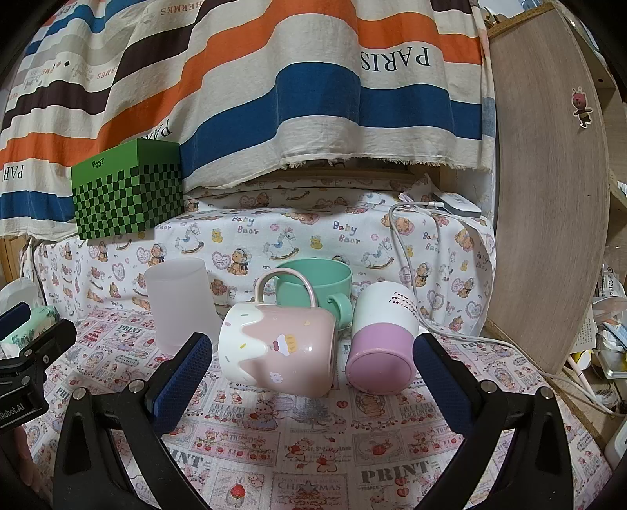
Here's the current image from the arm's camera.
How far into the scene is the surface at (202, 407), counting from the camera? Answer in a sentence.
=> The surface at (202, 407) sits about 0.180 m away.
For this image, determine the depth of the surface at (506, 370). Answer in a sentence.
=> That's 0.202 m.
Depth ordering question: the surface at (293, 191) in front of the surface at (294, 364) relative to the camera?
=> No
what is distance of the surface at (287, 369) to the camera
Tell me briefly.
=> 0.170 m, roughly.
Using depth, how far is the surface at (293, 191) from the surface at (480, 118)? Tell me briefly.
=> Somewhere around 0.344 m.
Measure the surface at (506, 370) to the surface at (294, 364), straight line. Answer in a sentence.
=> I'd say 0.259 m.
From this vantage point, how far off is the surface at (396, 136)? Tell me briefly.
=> About 0.297 m from the camera.
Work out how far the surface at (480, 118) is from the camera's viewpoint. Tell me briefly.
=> Estimated at 0.260 m.
